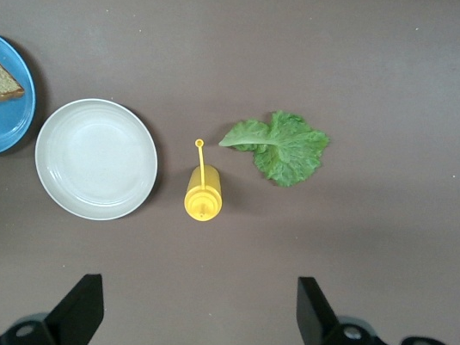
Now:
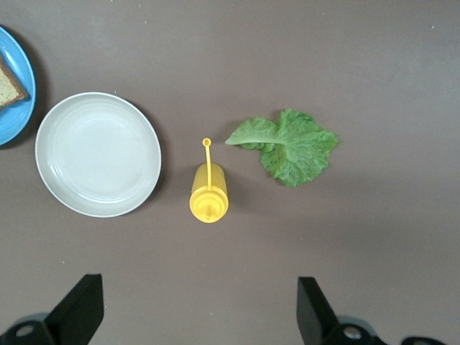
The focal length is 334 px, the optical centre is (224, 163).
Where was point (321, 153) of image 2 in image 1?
[312, 153]
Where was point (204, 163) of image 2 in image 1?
[198, 165]
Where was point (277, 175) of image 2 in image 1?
[270, 176]
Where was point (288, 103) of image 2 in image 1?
[279, 105]
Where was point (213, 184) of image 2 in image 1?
[207, 184]
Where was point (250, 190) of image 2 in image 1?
[245, 191]
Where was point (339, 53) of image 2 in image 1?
[327, 56]
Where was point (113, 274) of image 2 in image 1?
[112, 276]
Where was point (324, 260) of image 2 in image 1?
[320, 258]
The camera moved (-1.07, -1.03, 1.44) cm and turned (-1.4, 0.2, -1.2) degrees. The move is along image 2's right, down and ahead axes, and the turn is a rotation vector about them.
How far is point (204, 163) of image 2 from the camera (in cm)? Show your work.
In image 1: (198, 165)
Lens distortion: small
Corrected for the turn = (198, 165) rotated by (1.4, -0.2, 1.2) degrees = (197, 156)
Disparity in x = 197 - 204 = -7 px, too small to triangulate
Depth ≈ 54.2 cm
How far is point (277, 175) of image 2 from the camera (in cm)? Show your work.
In image 1: (270, 176)
Lens distortion: small
Corrected for the turn = (270, 176) rotated by (1.4, -0.2, 1.2) degrees = (269, 169)
Disparity in x = 269 - 277 = -8 px, too small to triangulate
Depth ≈ 53.2 cm
